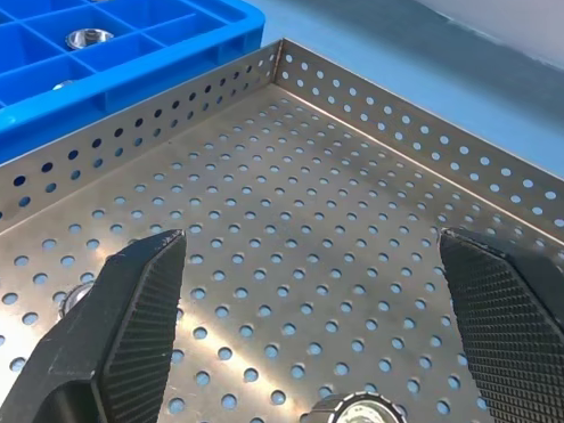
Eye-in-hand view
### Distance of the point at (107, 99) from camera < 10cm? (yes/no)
no

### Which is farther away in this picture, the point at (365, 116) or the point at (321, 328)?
The point at (365, 116), I'd say.

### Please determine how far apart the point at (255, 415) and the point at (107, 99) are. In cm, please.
My estimate is 19.2cm.

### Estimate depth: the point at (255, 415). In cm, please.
About 20.3cm from the camera.

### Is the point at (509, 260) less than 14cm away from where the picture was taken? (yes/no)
yes

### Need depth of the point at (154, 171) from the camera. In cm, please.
Around 29.4cm.

